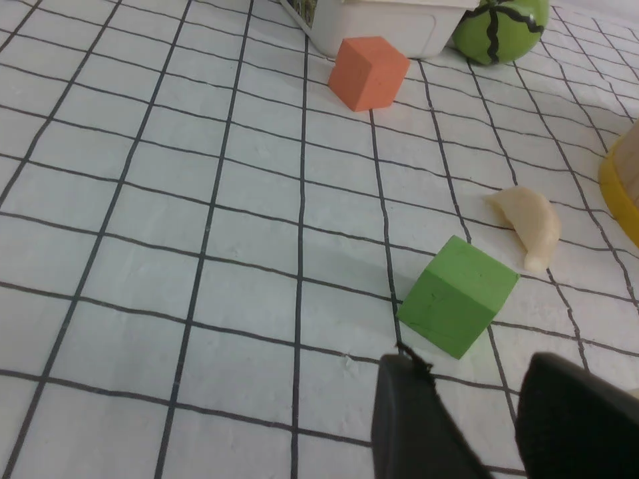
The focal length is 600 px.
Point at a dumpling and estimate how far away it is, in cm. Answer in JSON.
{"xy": [529, 223], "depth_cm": 35.2}
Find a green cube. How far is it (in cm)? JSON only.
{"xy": [457, 295], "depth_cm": 26.5}
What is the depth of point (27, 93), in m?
0.355
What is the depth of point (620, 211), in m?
0.405
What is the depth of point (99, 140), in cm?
33.9
